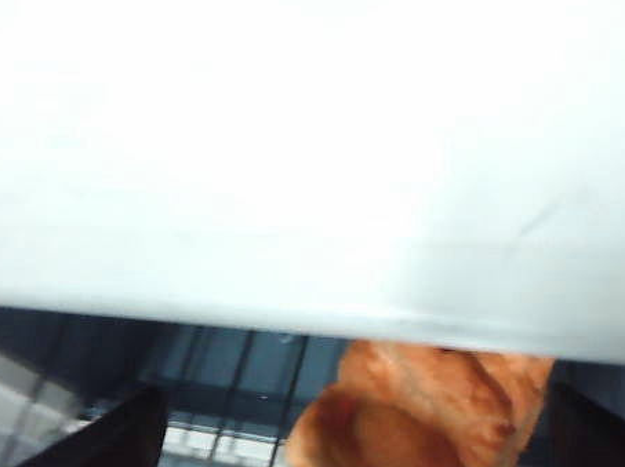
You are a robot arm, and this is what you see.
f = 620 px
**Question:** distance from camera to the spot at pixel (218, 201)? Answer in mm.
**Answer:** 92 millimetres.

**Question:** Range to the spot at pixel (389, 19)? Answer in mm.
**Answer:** 76 millimetres.

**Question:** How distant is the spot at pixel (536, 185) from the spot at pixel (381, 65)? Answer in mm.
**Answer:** 24 millimetres.

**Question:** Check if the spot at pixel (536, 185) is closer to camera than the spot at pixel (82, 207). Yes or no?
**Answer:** Yes.

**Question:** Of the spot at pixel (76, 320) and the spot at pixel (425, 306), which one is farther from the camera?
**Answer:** The spot at pixel (76, 320).

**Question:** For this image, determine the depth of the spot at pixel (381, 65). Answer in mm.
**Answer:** 78 millimetres.

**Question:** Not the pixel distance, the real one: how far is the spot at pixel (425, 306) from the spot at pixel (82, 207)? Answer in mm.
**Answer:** 57 millimetres.

